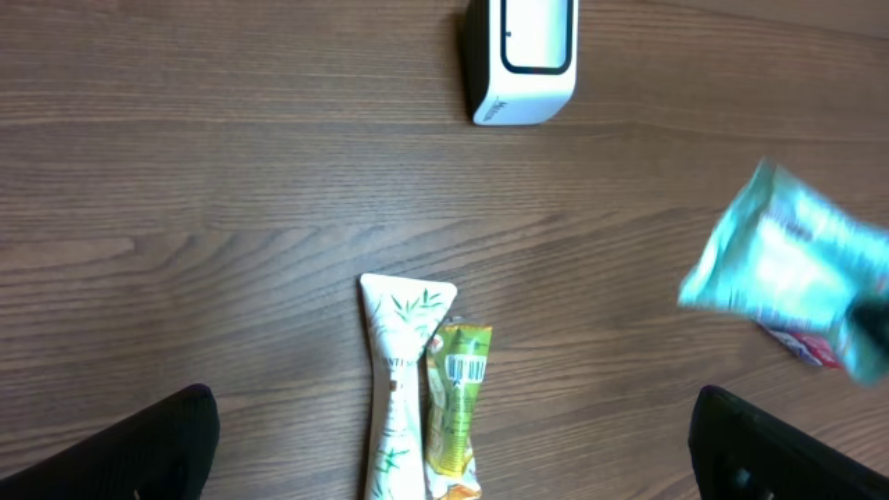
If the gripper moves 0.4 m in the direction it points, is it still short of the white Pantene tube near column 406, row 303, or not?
No
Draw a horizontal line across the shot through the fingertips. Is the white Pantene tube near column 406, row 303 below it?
No
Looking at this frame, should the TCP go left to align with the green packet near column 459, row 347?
No
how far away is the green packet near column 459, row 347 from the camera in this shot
Approx. 0.348 m
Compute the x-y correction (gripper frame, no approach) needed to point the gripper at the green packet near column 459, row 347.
Right: 0.010 m, down: 0.148 m
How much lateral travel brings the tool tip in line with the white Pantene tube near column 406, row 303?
Left: 0.032 m
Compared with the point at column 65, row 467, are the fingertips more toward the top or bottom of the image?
Top
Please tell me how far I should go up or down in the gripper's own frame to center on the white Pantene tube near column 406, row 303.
Down: 0.126 m
